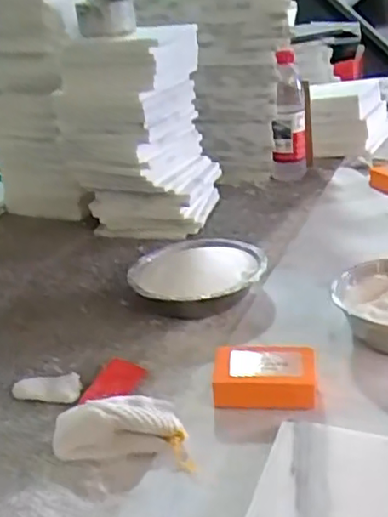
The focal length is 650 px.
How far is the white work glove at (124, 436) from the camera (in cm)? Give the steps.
Opposite edges: (55, 423), (188, 436)
Physical size ≈ 11.7 cm
Size in pixels = √((188 - 55)² + (436 - 423)²) = 134 px
Distance = focal length · physical size / size in pixels = 650 · 11.7 / 134 = 56.8 cm
